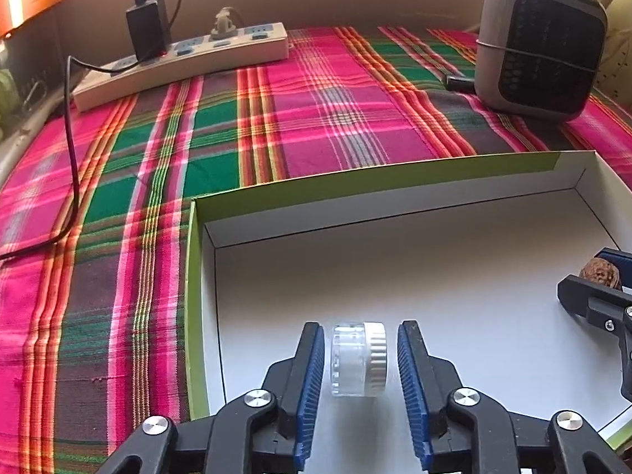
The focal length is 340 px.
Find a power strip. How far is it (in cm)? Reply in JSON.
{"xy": [252, 45], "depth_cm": 29.4}
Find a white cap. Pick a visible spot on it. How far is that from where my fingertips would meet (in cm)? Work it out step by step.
Where the fingertips would meet: pixel (358, 333), depth: about 13.1 cm
White cap: pixel (357, 344), depth: about 11.0 cm
Forward = object depth - fingertip depth = 11.0 - 13.1 = -2.1 cm
Right of the fingertips: about 0.0 cm
Down from the fingertips: about -0.2 cm
Distance = sqrt(forward^2 + right^2 + down^2) = sqrt((-2.1)^2 + 0.0^2 + (-0.2)^2) = 2.1 cm
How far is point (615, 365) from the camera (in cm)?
12.9
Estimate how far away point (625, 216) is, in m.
0.167
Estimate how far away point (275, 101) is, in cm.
25.5
